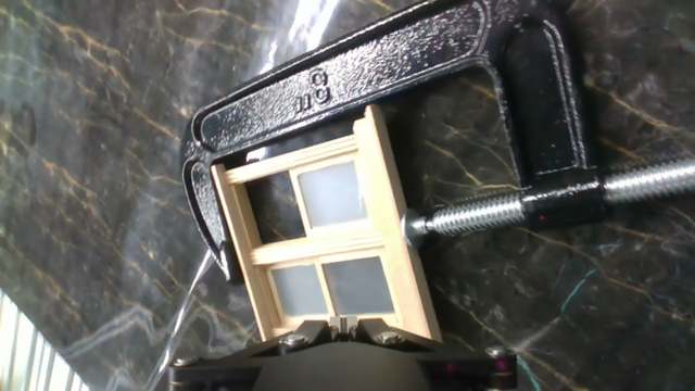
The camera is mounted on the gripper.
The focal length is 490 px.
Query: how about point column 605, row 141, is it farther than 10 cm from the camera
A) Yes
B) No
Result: A
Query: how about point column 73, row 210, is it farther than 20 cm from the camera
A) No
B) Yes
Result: B
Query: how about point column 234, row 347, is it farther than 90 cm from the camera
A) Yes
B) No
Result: B
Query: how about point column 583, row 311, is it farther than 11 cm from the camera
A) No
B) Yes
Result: B
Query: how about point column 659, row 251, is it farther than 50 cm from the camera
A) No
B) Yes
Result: A
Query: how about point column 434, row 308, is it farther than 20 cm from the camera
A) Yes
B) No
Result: A
